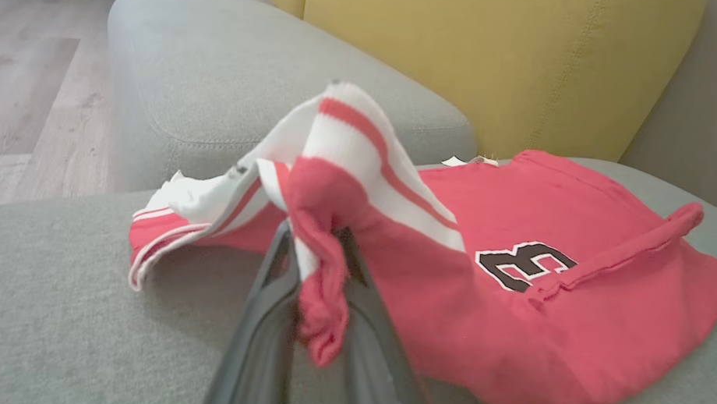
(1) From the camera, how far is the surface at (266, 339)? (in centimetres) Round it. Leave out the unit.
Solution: 7
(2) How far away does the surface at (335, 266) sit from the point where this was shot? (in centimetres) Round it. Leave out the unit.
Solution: 8
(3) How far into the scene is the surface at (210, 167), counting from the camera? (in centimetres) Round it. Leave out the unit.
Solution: 44
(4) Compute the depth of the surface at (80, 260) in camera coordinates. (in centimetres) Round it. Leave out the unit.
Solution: 20
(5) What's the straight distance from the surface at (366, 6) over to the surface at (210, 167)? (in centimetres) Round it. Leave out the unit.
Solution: 81
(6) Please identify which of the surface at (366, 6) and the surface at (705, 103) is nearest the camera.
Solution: surface at (705, 103)
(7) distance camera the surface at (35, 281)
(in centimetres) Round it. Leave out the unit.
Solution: 18
